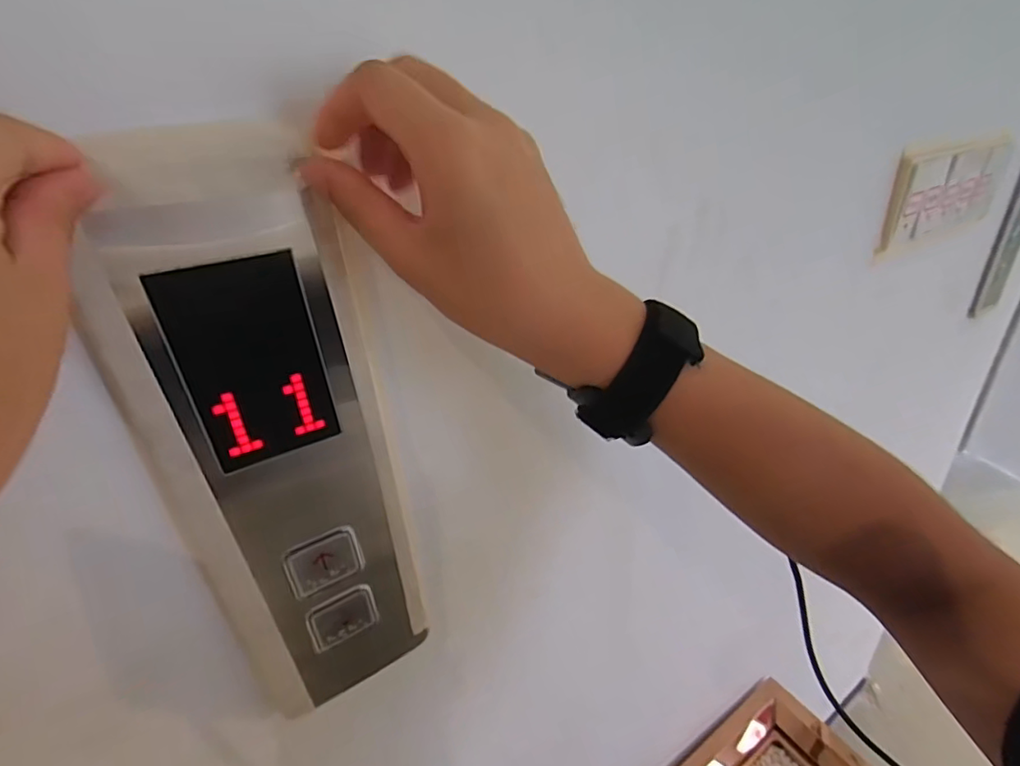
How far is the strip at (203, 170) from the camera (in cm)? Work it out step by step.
Edge pixels: (92, 168), (306, 146)
Real size: about 7.6 cm
Size in pixels = sqrt((306 - 92)^2 + (168 - 146)^2) = 215 px
Focal length: about 540 px
Distance from the camera = focal length * real size / size in pixels = 540 * 7.6 / 215 = 19.1 cm
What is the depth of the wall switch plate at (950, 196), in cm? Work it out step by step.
Edge pixels: (875, 258), (1009, 137)
Real size: about 19.2 cm
Size in pixels = sqrt((1009 - 875)^2 + (258 - 137)^2) = 181 px
Distance from the camera = focal length * real size / size in pixels = 540 * 19.2 / 181 = 57.3 cm
